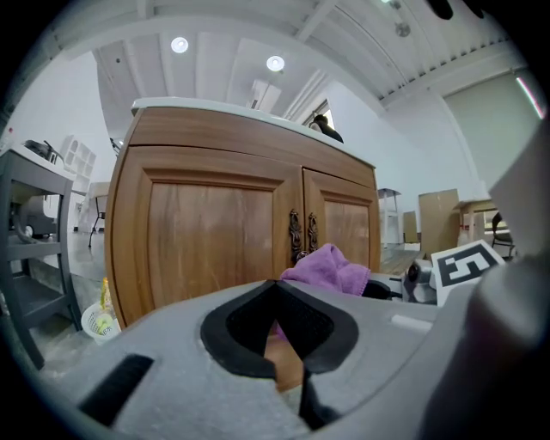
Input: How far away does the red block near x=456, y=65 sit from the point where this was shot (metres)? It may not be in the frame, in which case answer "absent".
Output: absent
